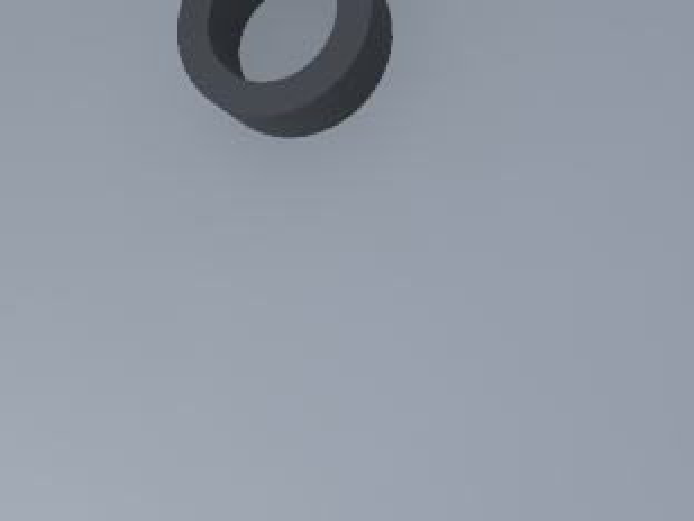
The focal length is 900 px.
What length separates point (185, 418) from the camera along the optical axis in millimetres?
218

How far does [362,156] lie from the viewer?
21.4cm

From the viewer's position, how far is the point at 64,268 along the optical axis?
23.4 centimetres

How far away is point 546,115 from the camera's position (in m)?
0.203

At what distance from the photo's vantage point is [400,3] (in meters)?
0.217
